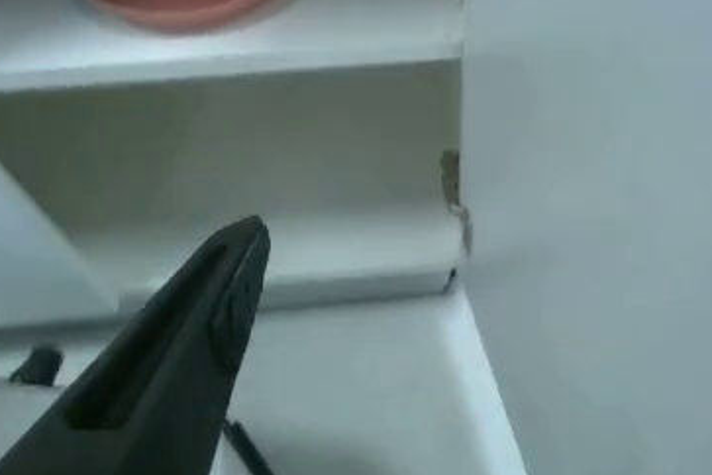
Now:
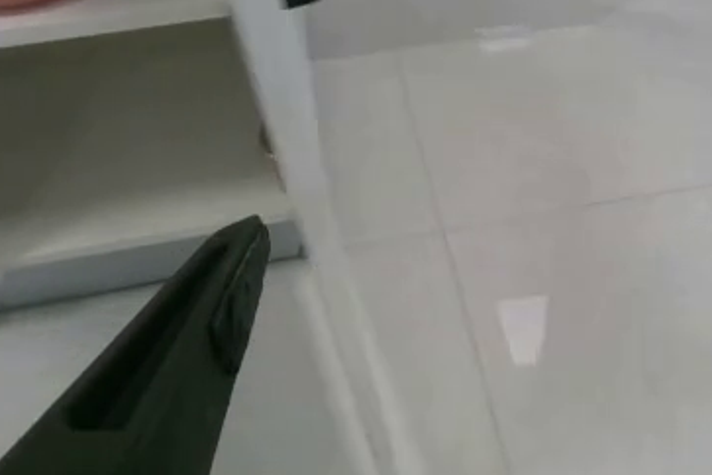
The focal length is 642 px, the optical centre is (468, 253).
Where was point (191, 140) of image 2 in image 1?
[351, 169]
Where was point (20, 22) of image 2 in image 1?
[192, 49]
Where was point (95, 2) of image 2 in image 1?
[282, 24]
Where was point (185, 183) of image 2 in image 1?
[347, 229]
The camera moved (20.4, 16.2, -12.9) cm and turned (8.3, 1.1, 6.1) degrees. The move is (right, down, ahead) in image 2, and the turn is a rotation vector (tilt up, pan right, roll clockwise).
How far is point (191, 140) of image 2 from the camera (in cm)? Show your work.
Match in image 1: (351, 169)
Lens distortion: small
With the camera's turn undone = (351, 169) rotated by (-8.3, -1.1, -6.1) degrees = (336, 276)
Parallax in x = 336 - 191 = 145 px
Pixels from centre = 336 - 468 = -132 px
Depth = (focal length * move right - pixels from centre * move ahead) / parallax = (642 * 20.4 - (-132) * (-12.9)) / 145 = (13096.8 - 1702.8) / 145 = 11394 / 145 = 78.6 cm
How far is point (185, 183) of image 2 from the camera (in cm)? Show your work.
Match in image 1: (347, 229)
Lens distortion: small
With the camera's turn undone = (347, 229) rotated by (-8.3, -1.1, -6.1) degrees = (336, 336)
Parallax in y = 336 - 183 = 153 px
Pixels from centre = 336 - 253 = 83 px
Depth = (focal length * move down - pixels from centre * move ahead) / parallax = (642 * 16.2 - 83 * (-12.9)) / 153 = (10400.4 - (-1070.7)) / 153 = 11471.1 / 153 = 75.0 cm
